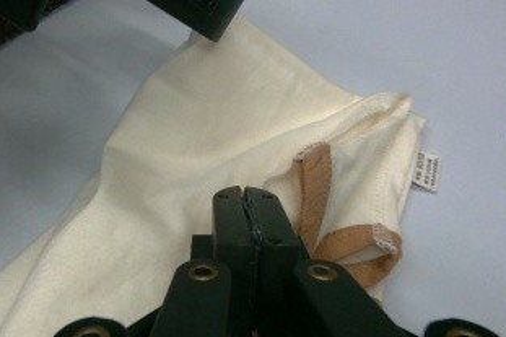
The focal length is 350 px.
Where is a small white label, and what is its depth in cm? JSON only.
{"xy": [427, 173], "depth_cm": 15.7}
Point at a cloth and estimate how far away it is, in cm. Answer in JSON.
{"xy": [210, 147], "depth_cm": 16.2}
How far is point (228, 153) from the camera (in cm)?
16.2
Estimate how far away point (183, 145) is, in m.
0.159
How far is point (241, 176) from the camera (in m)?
0.146
